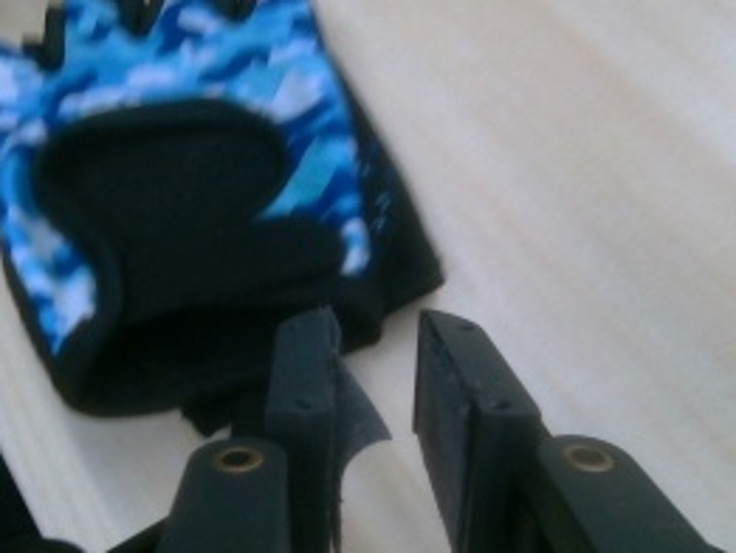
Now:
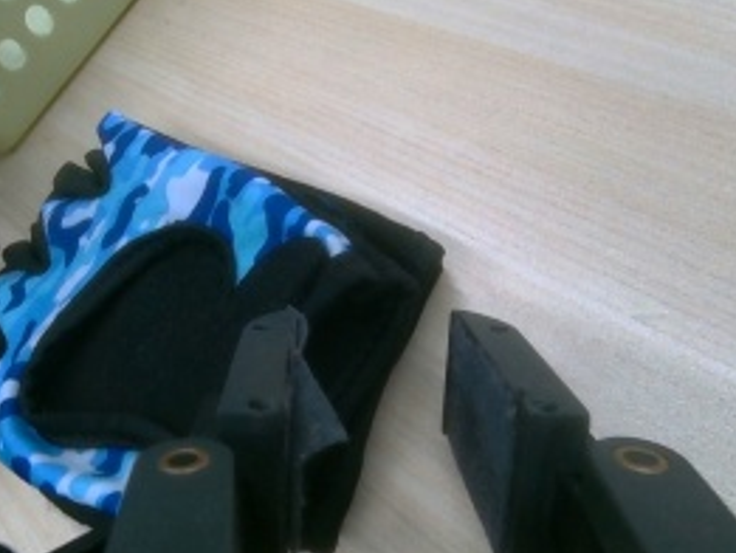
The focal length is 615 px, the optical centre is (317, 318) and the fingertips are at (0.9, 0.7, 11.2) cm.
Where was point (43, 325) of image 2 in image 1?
[102, 96]
